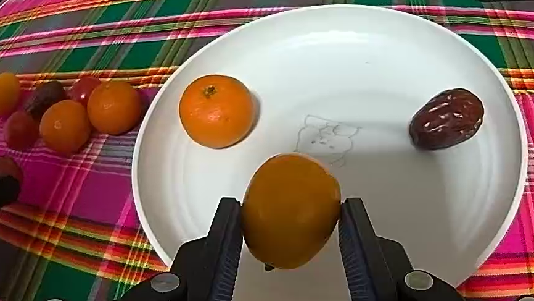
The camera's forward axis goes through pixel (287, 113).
Prompt: position of the date wrt camera, x right, y down, z forward, units cm?
Response: (7.7, 0.2, 17.0)

Prompt: If the camera's axes are x right, y down, z forward, what are the coordinates of the tangerine relative to the camera, in cm?
Response: (-3.5, -0.1, 18.8)

